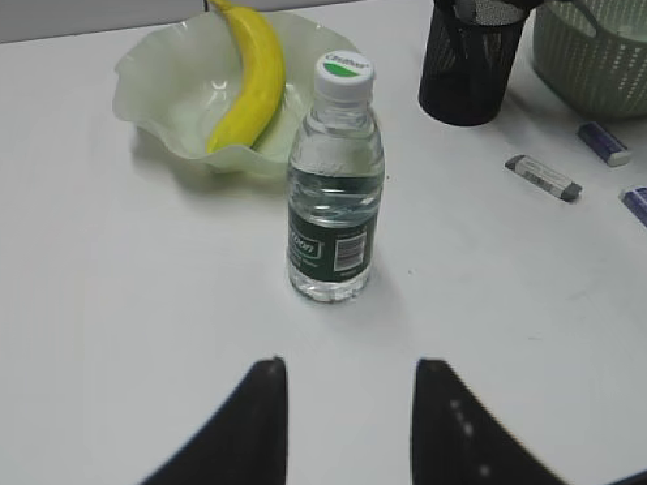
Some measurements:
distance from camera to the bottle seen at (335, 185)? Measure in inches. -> 14.2 inches
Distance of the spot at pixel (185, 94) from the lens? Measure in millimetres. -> 579 millimetres
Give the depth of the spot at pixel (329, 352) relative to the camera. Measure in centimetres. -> 41.3 centimetres
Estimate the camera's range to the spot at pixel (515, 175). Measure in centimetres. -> 53.9 centimetres
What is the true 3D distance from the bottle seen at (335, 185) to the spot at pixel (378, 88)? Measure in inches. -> 11.3 inches
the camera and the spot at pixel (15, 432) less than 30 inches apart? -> Yes
